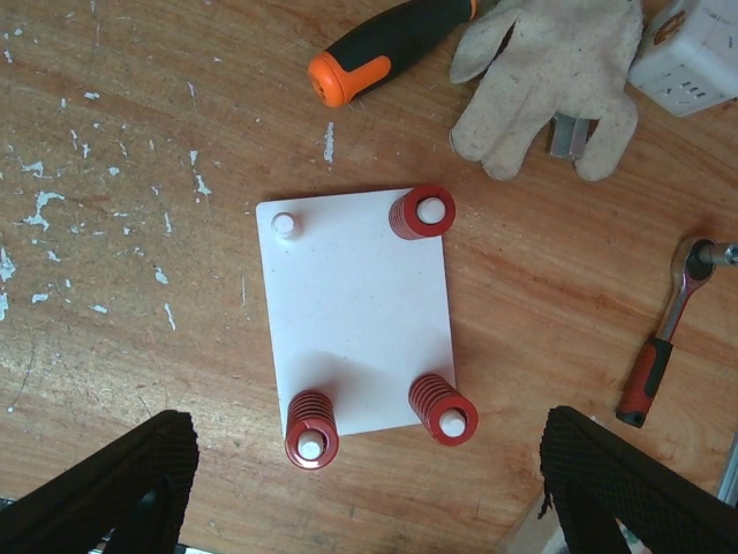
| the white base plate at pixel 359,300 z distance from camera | 29.8 cm. |
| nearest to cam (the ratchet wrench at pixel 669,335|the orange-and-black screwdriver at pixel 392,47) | The orange-and-black screwdriver. |
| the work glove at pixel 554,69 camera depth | 27.5 cm. |
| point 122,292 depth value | 29.4 cm. |
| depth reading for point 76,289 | 29.1 cm. |
